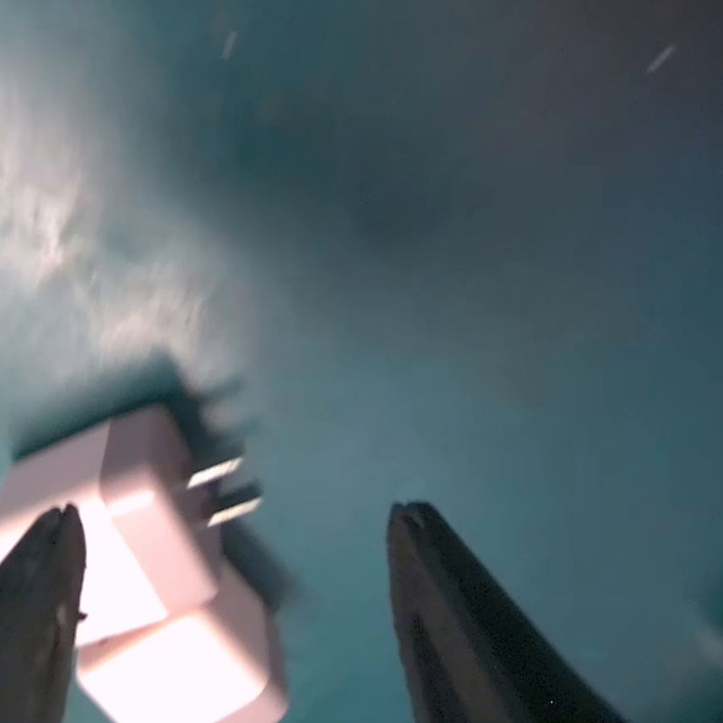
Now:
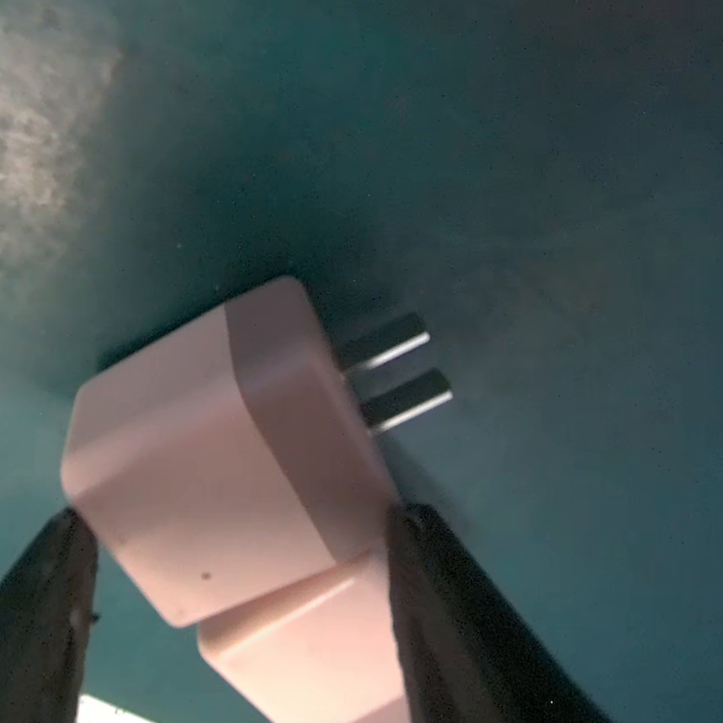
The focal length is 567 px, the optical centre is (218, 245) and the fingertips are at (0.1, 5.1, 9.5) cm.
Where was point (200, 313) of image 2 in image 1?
[94, 423]
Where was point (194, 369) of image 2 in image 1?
[83, 471]
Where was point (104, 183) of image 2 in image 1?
[35, 331]
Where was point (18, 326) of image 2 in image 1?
out of view
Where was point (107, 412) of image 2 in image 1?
[18, 495]
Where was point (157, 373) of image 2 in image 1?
[59, 469]
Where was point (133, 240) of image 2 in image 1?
[54, 371]
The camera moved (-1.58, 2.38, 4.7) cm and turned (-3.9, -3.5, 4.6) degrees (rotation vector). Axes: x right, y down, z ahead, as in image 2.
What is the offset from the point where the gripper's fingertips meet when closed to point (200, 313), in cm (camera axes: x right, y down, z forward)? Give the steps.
Same point in image 1: (94, 423)
Lens distortion: small, but non-square pixels can throw off triangulation
Depth ≈ 10.7 cm
Right of the camera = (x - centre x) * depth / focal length = (200 - 218) * 10.7 / 567 = -0.3 cm
Down from the camera = (y - centre y) * depth / focal length = (313 - 245) * 10.7 / 567 = 1.3 cm
Offset = (right, down, depth) - fingertips = (-0.3, 1.3, 10.7) - (0.1, 5.1, 9.5) = (-0.4, -3.8, 1.2) cm
Is that point where the fingertips would close? no
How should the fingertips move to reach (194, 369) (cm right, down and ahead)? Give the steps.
Same point in image 1: (83, 471)
Lens distortion: small, but non-square pixels can throw off triangulation
Depth ≈ 9.2 cm
Right of the camera = (x - centre x) * depth / focal length = (194 - 218) * 9.2 / 567 = -0.4 cm
Down from the camera = (y - centre y) * depth / focal length = (369 - 245) * 9.2 / 567 = 2.0 cm
Offset = (right, down, depth) - fingertips = (-0.4, 2.0, 9.2) - (0.1, 5.1, 9.5) = (-0.5, -3.1, -0.3) cm
Is that point where the fingertips would close? no
